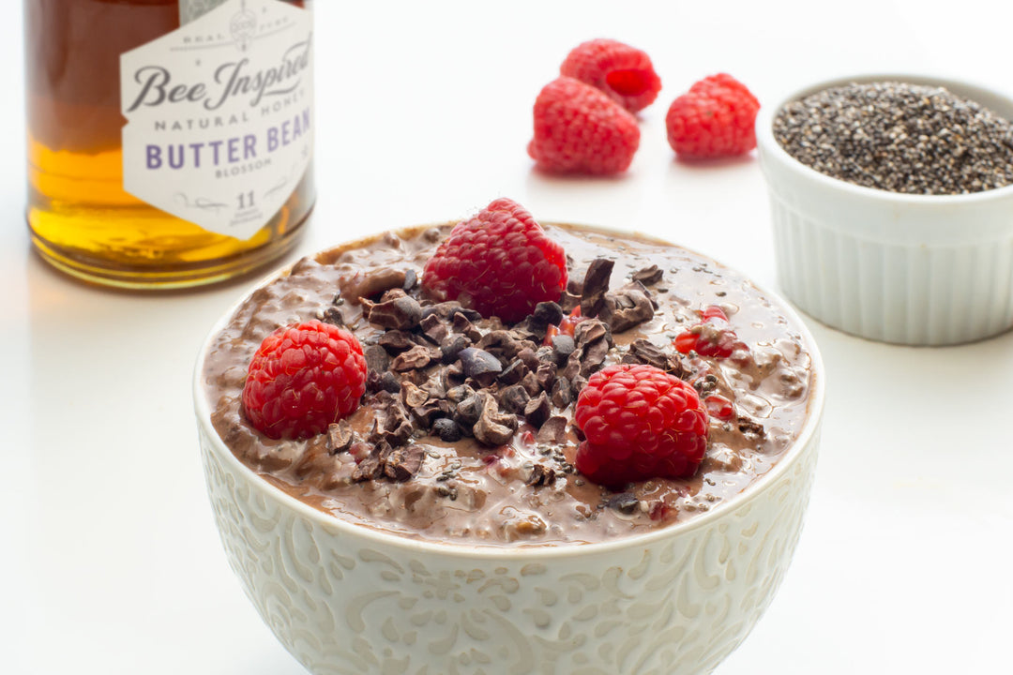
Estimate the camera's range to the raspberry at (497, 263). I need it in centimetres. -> 36.4 cm
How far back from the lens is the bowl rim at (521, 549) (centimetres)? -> 30.6 cm
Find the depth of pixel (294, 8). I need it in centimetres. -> 48.0 cm
